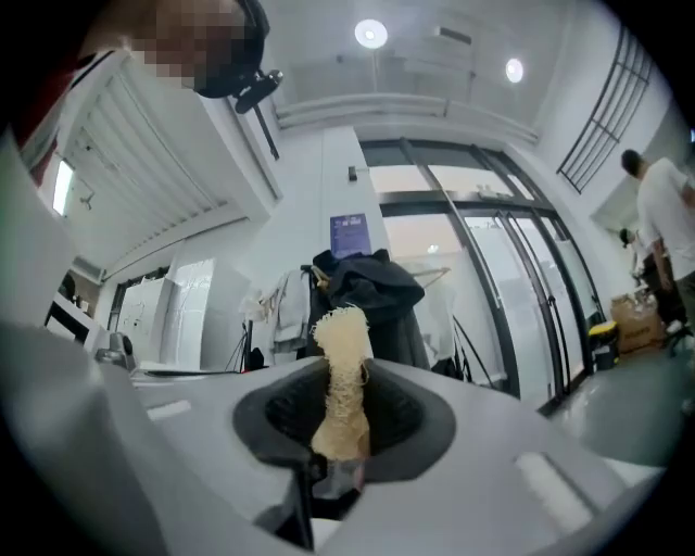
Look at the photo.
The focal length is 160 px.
In the real scene, the spot at x=226, y=152 and the spot at x=428, y=364 are separated by 172.9 centimeters, point to point.
From the viewpoint of this photo, the spot at x=428, y=364 is 51.1 centimeters away.
In this photo, of the spot at x=405, y=232 and the spot at x=226, y=152, the more distant one is the spot at x=405, y=232.
Looking through the camera, the spot at x=472, y=217 is about 177.3 centimeters away.
